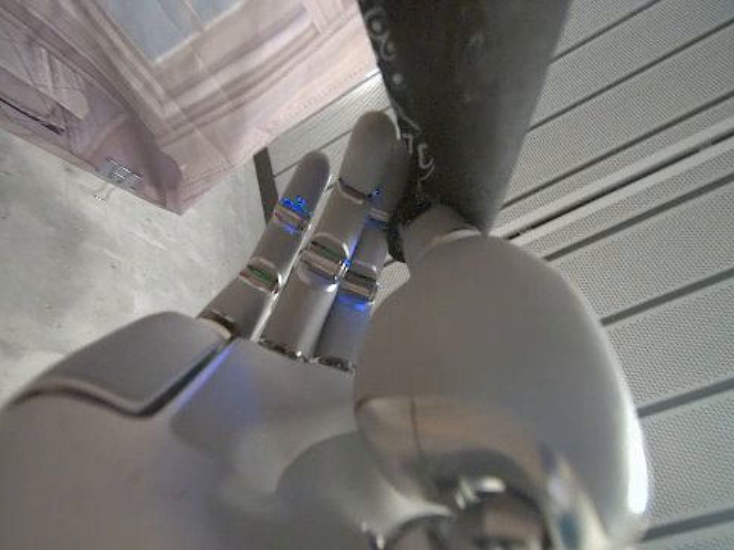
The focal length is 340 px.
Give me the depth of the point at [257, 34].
14.4 inches
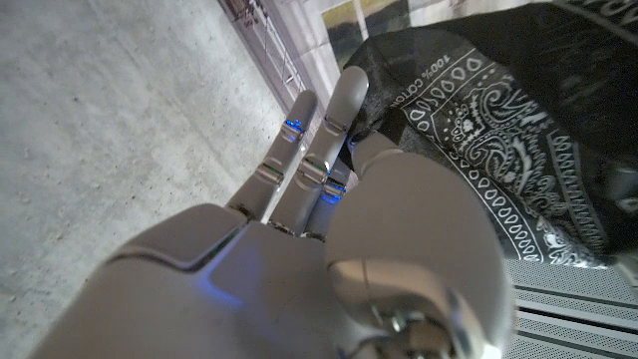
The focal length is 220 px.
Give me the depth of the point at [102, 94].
15.1 inches
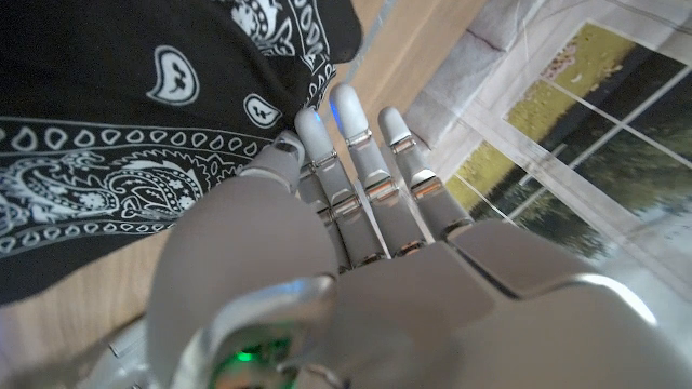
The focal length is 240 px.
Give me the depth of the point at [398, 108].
18.4 inches
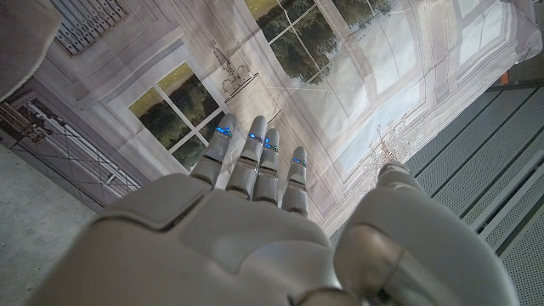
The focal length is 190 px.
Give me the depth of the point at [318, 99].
20.2 inches
